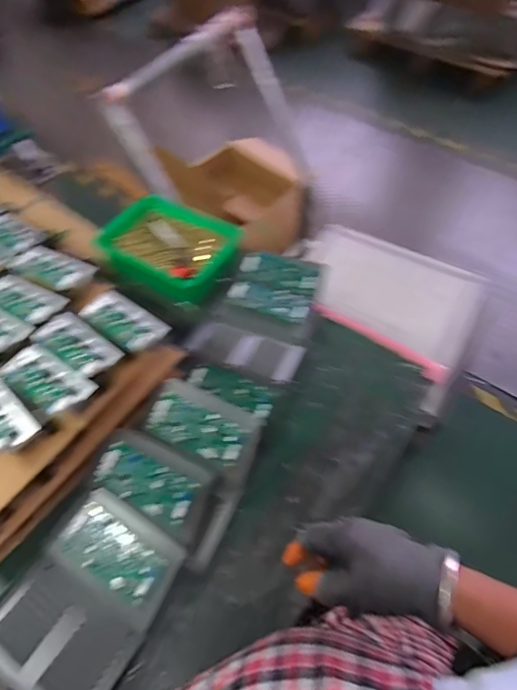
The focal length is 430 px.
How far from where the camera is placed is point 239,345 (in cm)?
74.3

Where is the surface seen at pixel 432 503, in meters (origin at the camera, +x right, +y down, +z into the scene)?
(0.533, 0.486, 1.305)

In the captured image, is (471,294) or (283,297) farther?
(471,294)

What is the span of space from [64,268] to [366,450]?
55.2 centimetres

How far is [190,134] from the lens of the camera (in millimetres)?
2375

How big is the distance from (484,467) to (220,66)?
1.46 meters

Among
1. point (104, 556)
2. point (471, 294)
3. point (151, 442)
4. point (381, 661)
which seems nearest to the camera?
point (381, 661)

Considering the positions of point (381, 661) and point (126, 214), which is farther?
point (126, 214)

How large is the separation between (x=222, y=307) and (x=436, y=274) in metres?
1.04

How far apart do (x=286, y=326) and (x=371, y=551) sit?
1.602 ft

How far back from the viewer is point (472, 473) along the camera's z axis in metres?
1.24

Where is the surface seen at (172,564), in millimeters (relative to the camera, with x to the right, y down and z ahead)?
(-108, 277, 536)

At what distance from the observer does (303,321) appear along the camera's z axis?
0.76m

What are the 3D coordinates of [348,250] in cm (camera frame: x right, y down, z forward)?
(34.9, -36.7, 165.8)

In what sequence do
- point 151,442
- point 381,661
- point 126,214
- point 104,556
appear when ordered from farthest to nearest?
point 126,214 > point 151,442 > point 104,556 > point 381,661

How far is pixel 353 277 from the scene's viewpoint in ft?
5.48

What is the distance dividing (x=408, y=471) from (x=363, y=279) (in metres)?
0.72

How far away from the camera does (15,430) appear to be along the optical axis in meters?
0.53

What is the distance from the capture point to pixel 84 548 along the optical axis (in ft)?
1.80

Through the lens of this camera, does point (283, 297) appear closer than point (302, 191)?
Yes

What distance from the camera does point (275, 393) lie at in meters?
0.68

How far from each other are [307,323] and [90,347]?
364 millimetres

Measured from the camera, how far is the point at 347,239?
5.396ft
